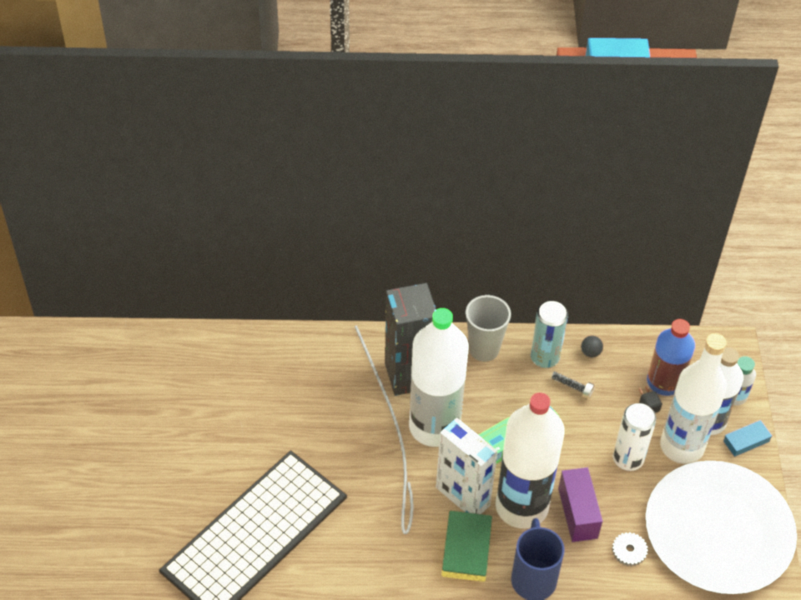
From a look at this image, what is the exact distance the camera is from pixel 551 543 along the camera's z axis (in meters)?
2.272

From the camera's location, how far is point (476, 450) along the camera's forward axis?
7.414 feet

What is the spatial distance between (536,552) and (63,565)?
757 mm

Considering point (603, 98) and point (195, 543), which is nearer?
point (195, 543)

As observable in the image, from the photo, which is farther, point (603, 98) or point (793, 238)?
point (793, 238)

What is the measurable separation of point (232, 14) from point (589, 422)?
1.628m

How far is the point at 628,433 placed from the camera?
2.358 metres

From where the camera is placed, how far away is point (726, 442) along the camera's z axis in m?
2.475

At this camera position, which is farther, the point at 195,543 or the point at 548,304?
the point at 548,304

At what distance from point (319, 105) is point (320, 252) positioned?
41.7cm

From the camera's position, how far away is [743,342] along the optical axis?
2613 mm

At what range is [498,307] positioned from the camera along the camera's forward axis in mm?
2538

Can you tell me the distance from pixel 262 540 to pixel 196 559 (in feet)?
0.357

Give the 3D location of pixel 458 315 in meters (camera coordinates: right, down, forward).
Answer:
(0.125, 0.033, 3.115)

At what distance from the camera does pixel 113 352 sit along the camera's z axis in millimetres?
2571

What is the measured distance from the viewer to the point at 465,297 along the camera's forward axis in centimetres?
306.4

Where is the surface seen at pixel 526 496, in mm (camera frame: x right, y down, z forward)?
(199, 311, 2289)
